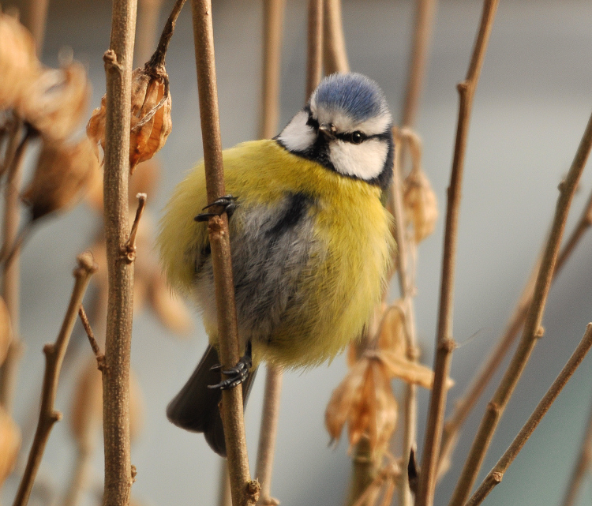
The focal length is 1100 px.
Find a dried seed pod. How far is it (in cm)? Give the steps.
Location: (141, 115)
Edges: (129, 171), (163, 67)
Size in the image = √((163 − 129)² + (171 − 67)²) = 109 px
Real size ≈ 2.3 cm
Distance from the camera = focal length × real size ÷ size in the image = 1100 × 2.3 ÷ 109 = 23.2 cm
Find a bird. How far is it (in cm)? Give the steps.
Location: (286, 243)
Edges: (195, 429), (369, 79)
Size in the image = √((369 − 195)² + (429 − 79)²) = 391 px
Real size ≈ 10.7 cm
Distance from the camera = focal length × real size ÷ size in the image = 1100 × 10.7 ÷ 391 = 30.1 cm
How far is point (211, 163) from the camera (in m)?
0.226
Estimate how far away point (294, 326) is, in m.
0.304
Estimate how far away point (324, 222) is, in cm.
29.4
